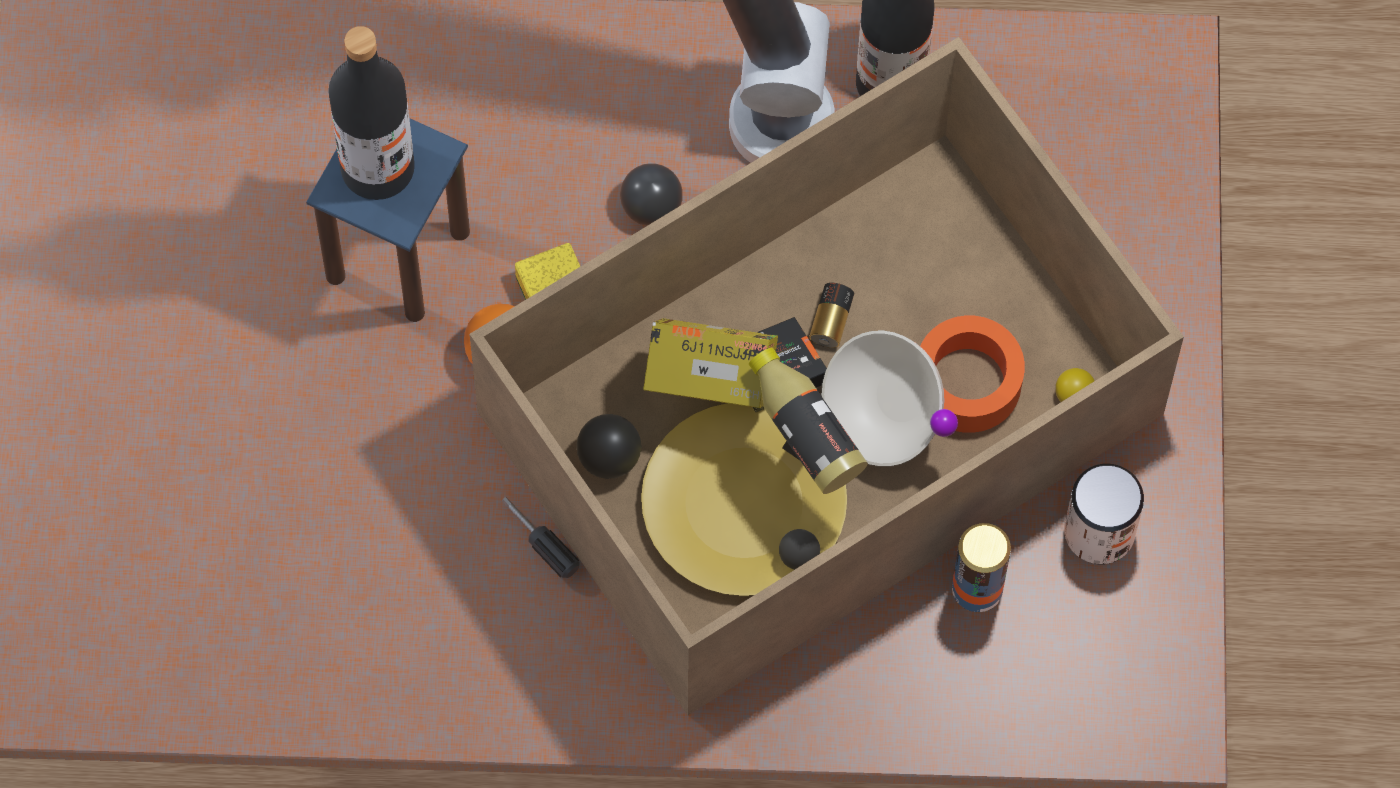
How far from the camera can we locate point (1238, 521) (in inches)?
236.43

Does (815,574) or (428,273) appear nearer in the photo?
(815,574)

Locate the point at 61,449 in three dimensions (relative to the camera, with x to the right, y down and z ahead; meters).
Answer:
(-0.668, 0.058, 5.183)

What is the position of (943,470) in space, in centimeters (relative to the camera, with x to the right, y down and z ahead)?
(25.5, 8.0, 517.7)

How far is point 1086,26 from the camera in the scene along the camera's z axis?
5365 millimetres

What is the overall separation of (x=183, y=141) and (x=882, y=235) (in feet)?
2.481

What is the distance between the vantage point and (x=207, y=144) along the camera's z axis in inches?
209.04

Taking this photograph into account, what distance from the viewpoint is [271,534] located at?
5150 mm

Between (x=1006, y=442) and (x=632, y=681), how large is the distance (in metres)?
0.471

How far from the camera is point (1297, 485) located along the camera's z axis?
6.022m

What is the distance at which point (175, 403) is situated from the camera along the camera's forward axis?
5202mm

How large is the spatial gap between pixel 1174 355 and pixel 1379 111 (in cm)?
126.3

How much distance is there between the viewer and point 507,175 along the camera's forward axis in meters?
5.298

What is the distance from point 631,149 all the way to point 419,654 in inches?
23.97

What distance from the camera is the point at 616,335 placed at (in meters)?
5.226
